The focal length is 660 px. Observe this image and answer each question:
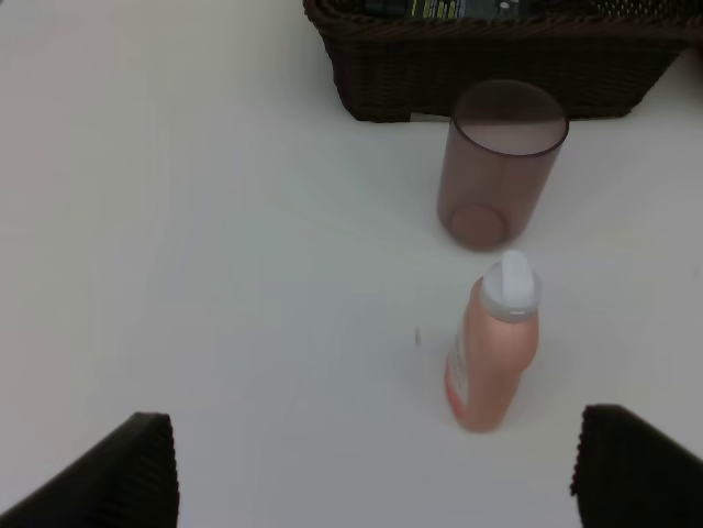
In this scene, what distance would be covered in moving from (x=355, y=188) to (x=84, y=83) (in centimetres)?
24.3

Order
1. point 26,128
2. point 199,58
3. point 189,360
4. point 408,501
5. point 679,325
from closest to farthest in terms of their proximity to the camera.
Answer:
1. point 408,501
2. point 189,360
3. point 679,325
4. point 26,128
5. point 199,58

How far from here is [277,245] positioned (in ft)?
1.520

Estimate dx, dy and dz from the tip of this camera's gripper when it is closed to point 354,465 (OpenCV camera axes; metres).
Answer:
(-0.005, 0.081, 0.255)

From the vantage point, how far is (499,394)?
341 millimetres

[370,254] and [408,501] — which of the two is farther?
[370,254]

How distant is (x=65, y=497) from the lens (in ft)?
0.295

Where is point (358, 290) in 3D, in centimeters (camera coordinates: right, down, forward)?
(0.1, 1.5, 44.5)

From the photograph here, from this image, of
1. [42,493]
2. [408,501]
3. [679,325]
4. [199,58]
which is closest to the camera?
[42,493]

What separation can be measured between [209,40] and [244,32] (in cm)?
3.2

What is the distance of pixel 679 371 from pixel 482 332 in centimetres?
18.4

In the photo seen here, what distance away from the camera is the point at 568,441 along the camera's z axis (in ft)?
1.288

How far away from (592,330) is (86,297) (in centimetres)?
32.9

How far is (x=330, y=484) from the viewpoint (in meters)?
0.373

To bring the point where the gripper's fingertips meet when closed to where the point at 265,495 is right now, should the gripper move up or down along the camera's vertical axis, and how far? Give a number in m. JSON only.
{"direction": "down", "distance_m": 0.094}

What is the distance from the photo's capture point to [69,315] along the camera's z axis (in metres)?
0.425

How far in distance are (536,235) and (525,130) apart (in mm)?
97

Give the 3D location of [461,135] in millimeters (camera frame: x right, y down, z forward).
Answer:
(60, -77, 385)

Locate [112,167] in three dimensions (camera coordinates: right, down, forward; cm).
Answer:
(-18.1, -7.5, 49.6)

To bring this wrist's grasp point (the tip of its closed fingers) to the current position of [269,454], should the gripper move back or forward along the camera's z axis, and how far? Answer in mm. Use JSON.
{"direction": "forward", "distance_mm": 257}

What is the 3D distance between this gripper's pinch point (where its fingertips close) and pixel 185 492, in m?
0.278

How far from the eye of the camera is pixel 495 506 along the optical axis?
37.0 centimetres

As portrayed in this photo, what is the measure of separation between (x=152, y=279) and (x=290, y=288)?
0.300ft

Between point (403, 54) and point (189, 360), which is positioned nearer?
point (189, 360)

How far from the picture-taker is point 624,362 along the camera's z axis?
0.423 m

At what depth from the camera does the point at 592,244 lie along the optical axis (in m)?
0.475

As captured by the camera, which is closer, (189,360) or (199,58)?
(189,360)
